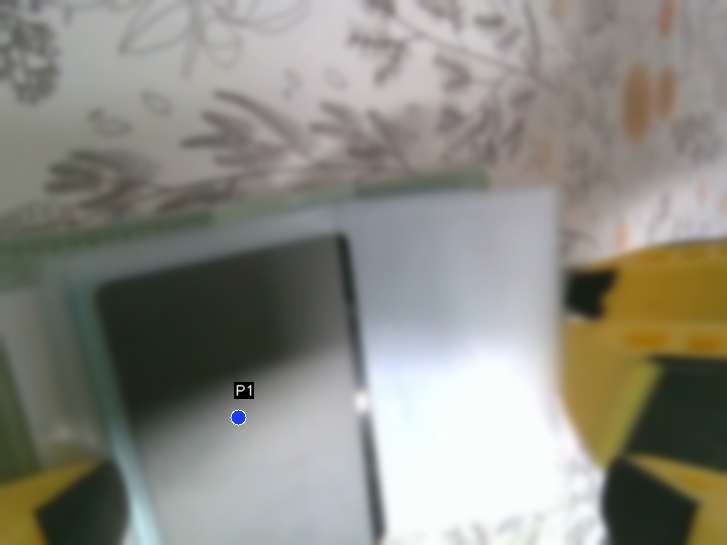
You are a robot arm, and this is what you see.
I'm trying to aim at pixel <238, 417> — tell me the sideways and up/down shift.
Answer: Needs 25mm left and 8mm up to point at pixel <238, 417>.
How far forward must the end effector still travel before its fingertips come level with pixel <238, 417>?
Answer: Approx. 10mm.
